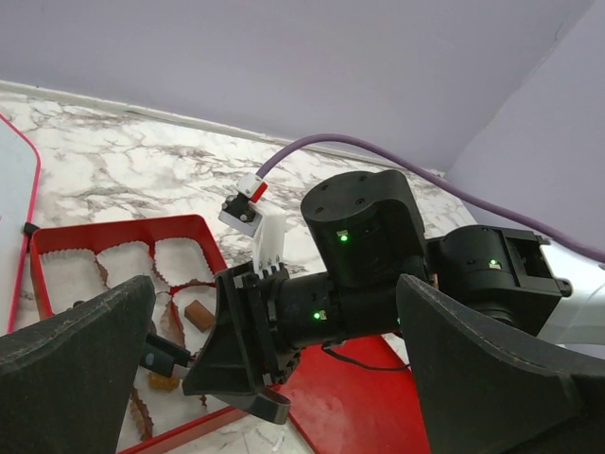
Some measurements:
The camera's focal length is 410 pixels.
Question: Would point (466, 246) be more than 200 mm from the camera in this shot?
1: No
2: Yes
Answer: 2: Yes

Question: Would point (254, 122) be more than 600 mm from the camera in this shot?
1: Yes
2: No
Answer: 1: Yes

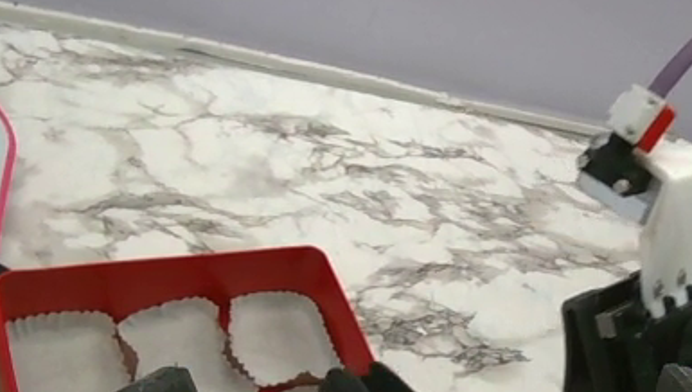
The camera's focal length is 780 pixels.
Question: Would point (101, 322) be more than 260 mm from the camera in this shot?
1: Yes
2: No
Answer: 1: Yes

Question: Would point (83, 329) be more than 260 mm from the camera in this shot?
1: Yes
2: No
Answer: 1: Yes

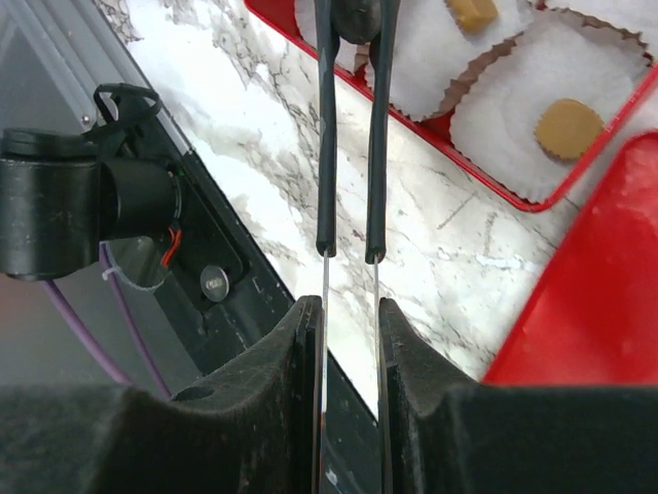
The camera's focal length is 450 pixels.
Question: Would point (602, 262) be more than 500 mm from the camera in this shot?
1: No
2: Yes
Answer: 1: No

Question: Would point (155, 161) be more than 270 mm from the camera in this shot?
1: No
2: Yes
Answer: 2: Yes

